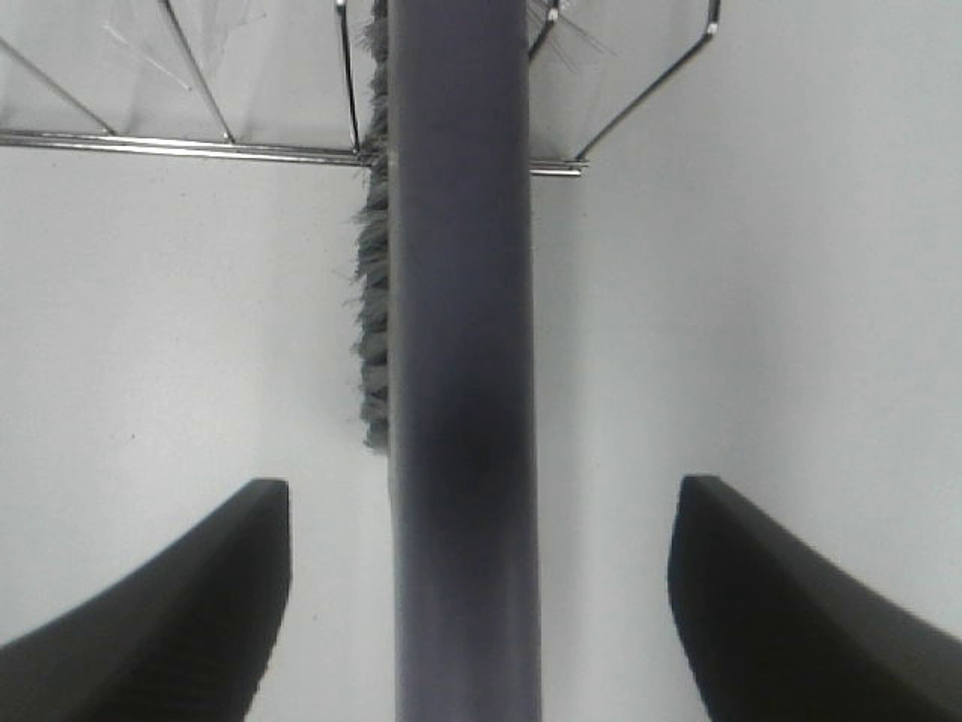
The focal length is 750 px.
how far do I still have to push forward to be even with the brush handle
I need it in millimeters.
Approximately 30 millimetres.
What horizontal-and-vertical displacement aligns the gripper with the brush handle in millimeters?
4 millimetres left; 7 millimetres up.
